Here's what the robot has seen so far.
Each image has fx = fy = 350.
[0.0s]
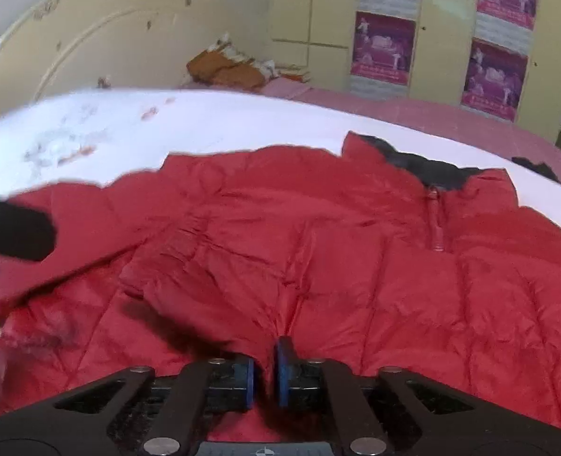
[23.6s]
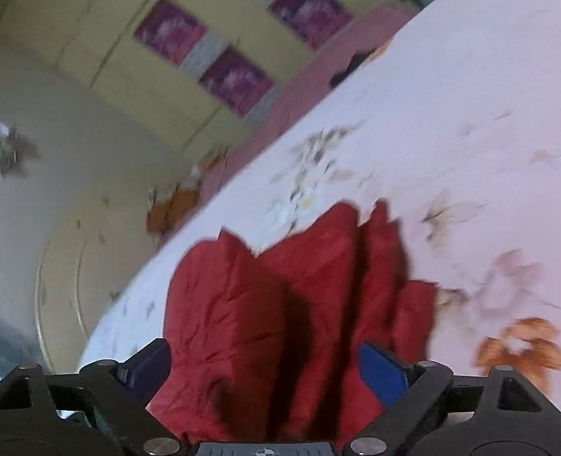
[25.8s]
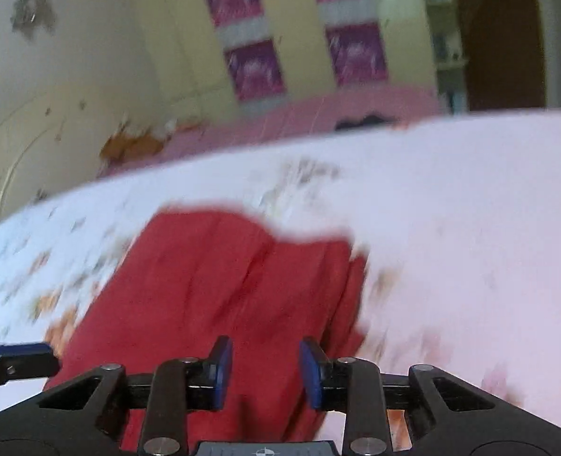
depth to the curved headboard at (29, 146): 1.43 m
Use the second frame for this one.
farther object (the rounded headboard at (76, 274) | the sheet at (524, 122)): the rounded headboard
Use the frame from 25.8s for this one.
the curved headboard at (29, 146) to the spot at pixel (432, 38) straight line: 2.88 m
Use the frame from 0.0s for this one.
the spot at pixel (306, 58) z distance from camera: 2.28 m
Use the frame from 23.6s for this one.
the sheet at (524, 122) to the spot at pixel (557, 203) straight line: 0.10 m
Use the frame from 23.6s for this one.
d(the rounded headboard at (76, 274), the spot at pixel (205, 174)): 1.15 m
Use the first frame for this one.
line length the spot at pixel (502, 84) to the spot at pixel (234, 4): 1.72 m
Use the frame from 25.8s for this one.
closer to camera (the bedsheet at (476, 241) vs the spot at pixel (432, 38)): the bedsheet at (476, 241)
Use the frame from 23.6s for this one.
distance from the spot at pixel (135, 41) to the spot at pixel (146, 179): 1.07 m
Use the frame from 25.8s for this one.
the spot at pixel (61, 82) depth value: 1.66 m
